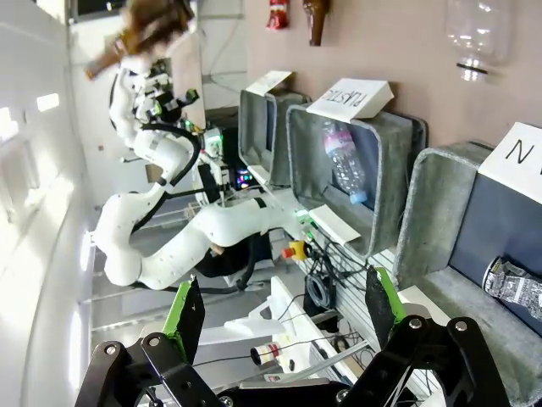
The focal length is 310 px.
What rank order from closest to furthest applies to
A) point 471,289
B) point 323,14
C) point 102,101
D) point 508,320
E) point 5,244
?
point 508,320, point 471,289, point 323,14, point 5,244, point 102,101

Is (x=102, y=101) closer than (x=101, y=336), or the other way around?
(x=101, y=336)

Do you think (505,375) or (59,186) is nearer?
(505,375)

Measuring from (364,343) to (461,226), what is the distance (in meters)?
0.67

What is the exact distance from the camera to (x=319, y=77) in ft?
2.11

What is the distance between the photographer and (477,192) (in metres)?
0.35

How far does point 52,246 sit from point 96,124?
8.895 feet

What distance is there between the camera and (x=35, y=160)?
299.0 cm

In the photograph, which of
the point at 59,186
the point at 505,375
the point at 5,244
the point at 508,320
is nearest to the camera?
the point at 505,375

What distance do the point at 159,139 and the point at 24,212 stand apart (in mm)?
2880

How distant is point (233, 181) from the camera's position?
2.15 meters

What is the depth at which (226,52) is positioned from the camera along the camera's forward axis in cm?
266.5

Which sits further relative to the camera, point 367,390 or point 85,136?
point 85,136

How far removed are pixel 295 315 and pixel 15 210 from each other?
3050mm

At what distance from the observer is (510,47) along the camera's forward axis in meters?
0.25

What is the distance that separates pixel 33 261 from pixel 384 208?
344.9 centimetres

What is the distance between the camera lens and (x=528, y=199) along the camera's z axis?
280mm

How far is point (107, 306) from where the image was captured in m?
3.30

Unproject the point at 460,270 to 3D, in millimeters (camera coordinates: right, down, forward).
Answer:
(289, 92, 401)

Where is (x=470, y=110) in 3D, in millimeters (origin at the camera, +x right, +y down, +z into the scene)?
(271, -134, 340)

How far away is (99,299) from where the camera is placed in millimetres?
3347

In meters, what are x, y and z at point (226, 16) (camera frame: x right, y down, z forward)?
(-0.423, -1.846, 2.519)

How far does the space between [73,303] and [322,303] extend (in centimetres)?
345.6
